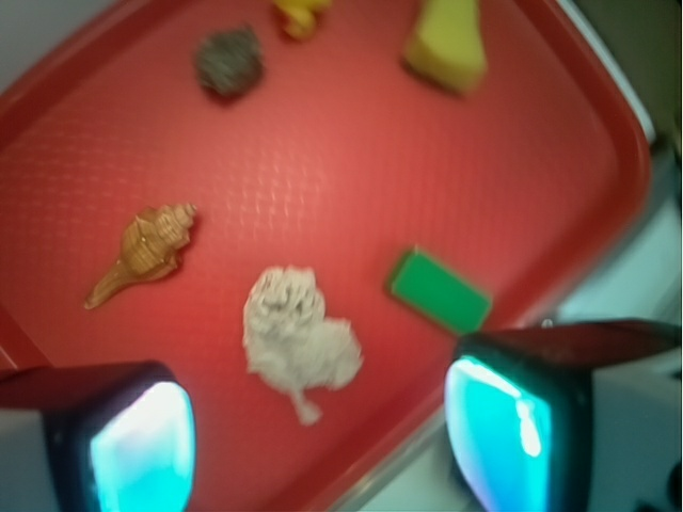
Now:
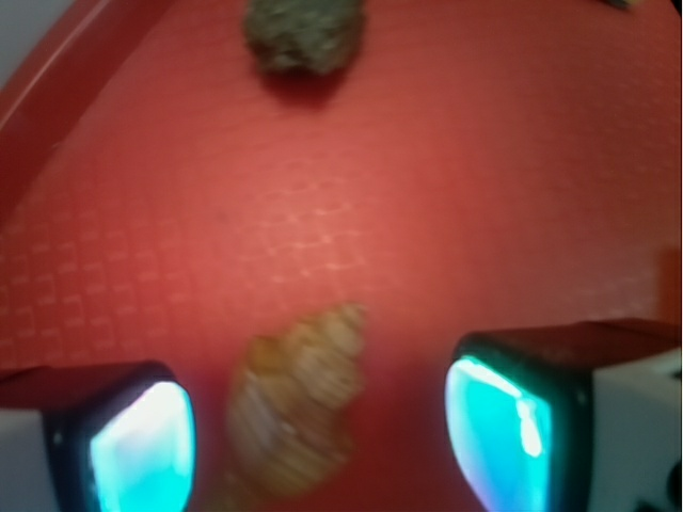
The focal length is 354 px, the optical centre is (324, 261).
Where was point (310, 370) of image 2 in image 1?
[162, 224]
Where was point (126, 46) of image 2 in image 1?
[133, 38]
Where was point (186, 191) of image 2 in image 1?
[141, 129]
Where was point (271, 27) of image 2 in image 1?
[202, 64]
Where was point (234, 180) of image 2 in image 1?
[167, 131]
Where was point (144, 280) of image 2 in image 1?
[107, 166]
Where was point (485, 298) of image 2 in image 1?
[271, 230]
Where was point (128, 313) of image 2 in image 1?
[95, 180]
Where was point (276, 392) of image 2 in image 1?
[145, 227]
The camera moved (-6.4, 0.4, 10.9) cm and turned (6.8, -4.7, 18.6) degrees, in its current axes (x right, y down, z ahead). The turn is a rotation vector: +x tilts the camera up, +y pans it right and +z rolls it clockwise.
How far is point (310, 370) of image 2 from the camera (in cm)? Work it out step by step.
Match in image 1: (162, 224)
Lens distortion: small
With the camera's turn undone = (162, 224) rotated by (-6.8, 4.7, -18.6) degrees = (199, 313)
Parallax in x = 199 − 310 = -111 px
Pixels from centre = 199 − 324 = -125 px
Depth = (focal length × move right − pixels from centre × move ahead) / parallax = (354 × (-6.4) − (-125) × 10.9) / (-111) = (-2265.6 − (-1362.5)) / (-111) = -903.1 / (-111) = 8.1 cm
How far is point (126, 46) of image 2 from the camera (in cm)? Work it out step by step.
Match in image 1: (133, 38)
Lens distortion: too large to triangulate
Depth ≈ 11.2 cm
